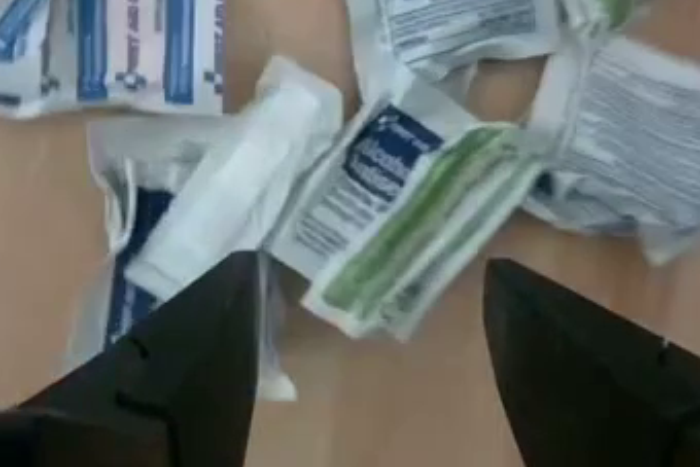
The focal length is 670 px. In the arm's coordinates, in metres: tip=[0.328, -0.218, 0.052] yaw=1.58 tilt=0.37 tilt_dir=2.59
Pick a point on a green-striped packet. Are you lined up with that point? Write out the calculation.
Green-striped packet: pixel (406, 204)
Going straight down, the gripper lands at: (338, 255)
Offset right in the image ≈ 0.015 m
Offset up in the image ≈ 0.010 m
Image right, in the arm's axes = (cos(yaw), sin(yaw)) = (cos(1.58), sin(1.58)) = (-0.009, 1.000)
Image up, in the arm's axes = (-sin(yaw), cos(yaw)) = (-1.000, -0.009)
Move = offset right × image right + offset up × image up = 0.015 × (-0.009, 1.000) + 0.010 × (-1.000, -0.009) = (-0.010, 0.015) m
New position = tip + move = (0.328, -0.218) + (-0.010, 0.015) = (0.318, -0.203) m
Distance to move = √((-0.010)² + 0.015²) = 0.018 m
Lined up (within 0.02 m)? 0.018 < 0.02, so yes
